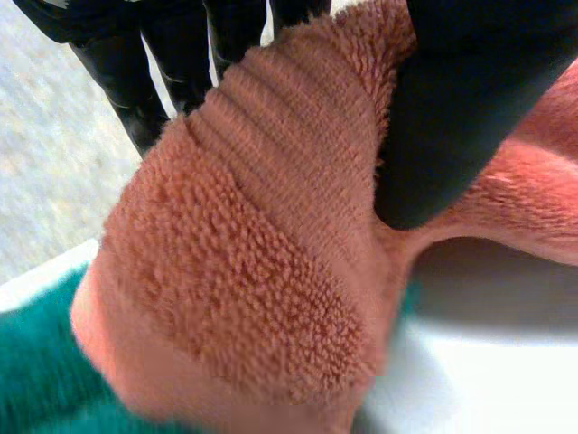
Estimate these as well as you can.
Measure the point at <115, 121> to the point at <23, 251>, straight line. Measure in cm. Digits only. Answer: 23.1
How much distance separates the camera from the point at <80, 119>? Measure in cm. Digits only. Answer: 50.8
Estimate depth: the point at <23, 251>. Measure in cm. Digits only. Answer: 50.9
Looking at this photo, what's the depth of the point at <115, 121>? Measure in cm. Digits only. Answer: 52.8
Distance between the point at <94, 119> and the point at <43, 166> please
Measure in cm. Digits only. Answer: 9.7
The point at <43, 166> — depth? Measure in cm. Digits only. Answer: 49.9
